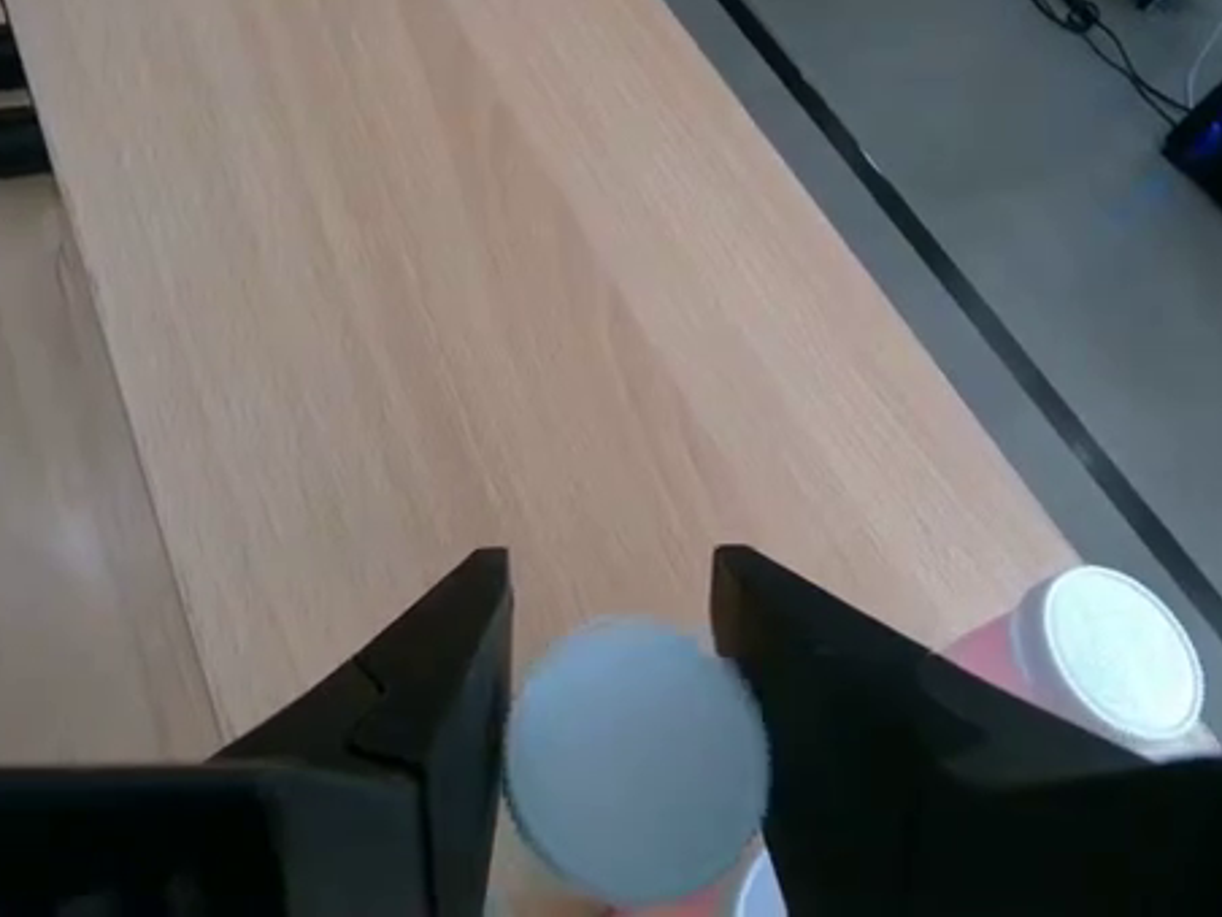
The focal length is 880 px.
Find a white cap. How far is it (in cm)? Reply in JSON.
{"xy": [636, 729], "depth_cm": 8.2}
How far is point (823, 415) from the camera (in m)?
0.215
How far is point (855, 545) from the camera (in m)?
0.197
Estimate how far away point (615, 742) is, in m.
0.081
